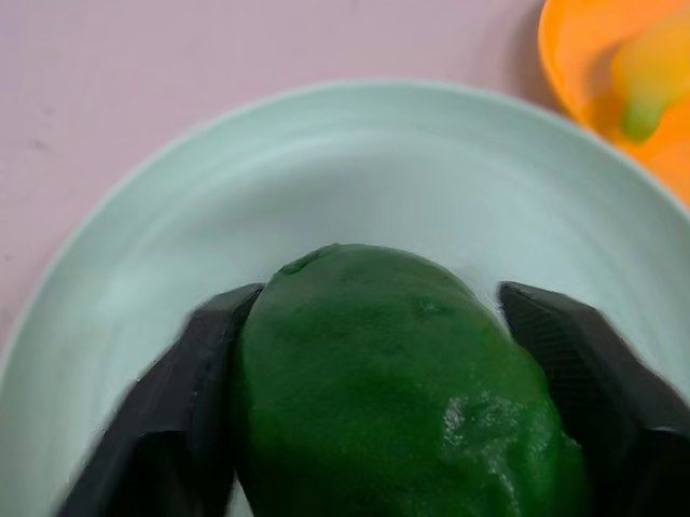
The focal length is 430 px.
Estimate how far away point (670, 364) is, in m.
0.117
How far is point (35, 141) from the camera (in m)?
0.185
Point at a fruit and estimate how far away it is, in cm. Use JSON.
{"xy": [386, 401], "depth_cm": 5.8}
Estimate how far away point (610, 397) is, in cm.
6.1
